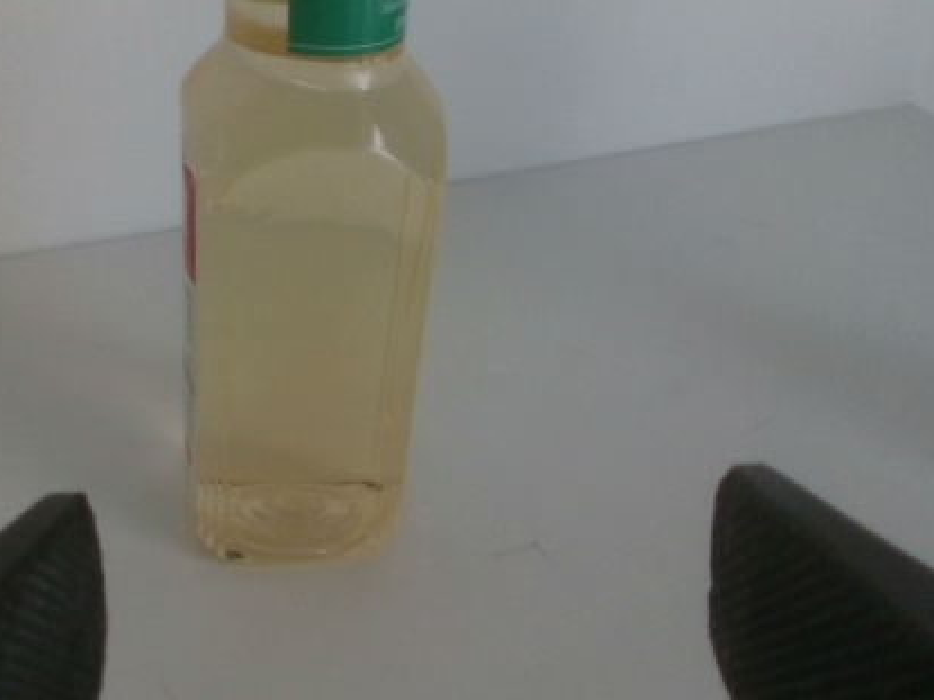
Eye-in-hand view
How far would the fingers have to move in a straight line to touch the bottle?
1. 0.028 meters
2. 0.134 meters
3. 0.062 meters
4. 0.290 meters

2

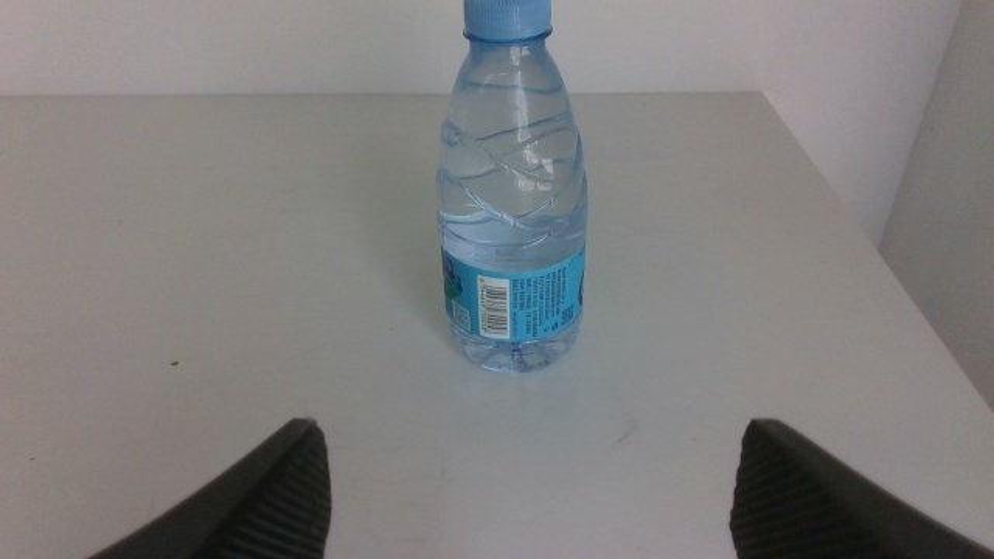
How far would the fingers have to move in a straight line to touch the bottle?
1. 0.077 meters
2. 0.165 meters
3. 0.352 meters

2

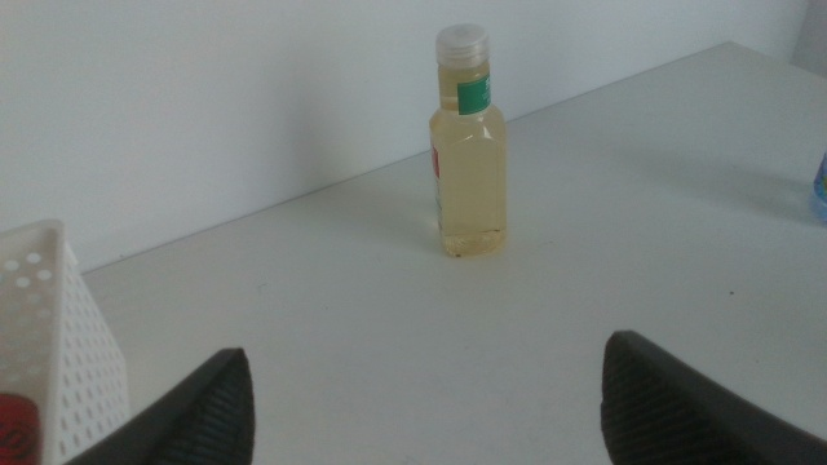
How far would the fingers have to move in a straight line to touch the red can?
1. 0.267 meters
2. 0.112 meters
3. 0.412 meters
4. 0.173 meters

3

